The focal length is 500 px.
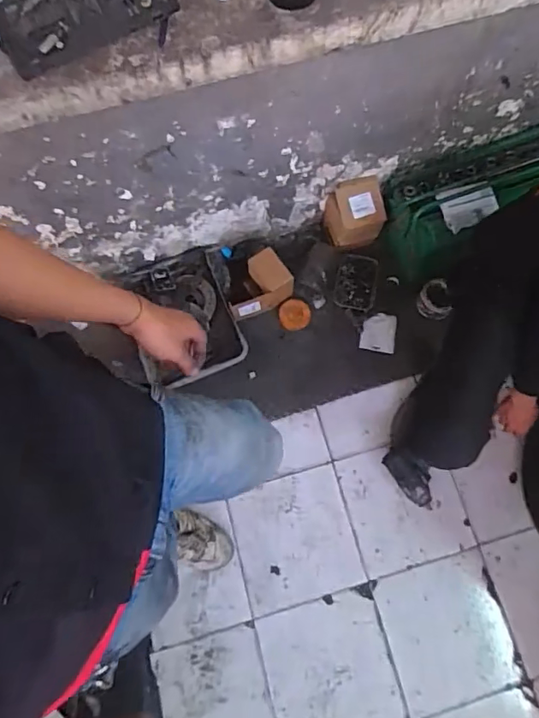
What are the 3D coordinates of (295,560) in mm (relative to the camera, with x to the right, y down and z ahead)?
(69, 501, 1333)

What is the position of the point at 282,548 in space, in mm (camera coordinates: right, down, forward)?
(36, 475, 1342)

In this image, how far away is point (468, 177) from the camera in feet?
4.224

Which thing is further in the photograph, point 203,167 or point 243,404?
point 203,167

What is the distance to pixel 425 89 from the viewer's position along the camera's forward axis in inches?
41.97

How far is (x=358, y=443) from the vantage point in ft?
4.549

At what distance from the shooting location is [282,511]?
53.51 inches

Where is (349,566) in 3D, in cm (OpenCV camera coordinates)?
(20.6, 51.7, 133.1)

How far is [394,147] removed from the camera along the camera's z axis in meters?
1.279

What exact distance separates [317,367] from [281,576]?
0.545m

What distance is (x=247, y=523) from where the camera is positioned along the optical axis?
1.362 meters

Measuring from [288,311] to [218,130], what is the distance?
589 millimetres

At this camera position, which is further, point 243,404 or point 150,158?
point 150,158

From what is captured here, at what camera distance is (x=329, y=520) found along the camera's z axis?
4.433ft

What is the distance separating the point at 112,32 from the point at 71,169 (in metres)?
0.328

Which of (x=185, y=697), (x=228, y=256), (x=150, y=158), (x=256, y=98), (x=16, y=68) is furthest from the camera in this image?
(x=228, y=256)

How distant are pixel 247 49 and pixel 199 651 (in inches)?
52.25

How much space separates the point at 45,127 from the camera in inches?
35.43

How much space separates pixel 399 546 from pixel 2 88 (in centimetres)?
131.8

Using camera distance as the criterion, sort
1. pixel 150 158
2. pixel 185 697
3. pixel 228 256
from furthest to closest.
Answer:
pixel 228 256 → pixel 185 697 → pixel 150 158

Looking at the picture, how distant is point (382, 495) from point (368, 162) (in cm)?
90.3

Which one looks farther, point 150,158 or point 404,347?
point 404,347

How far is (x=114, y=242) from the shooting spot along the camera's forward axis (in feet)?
4.380
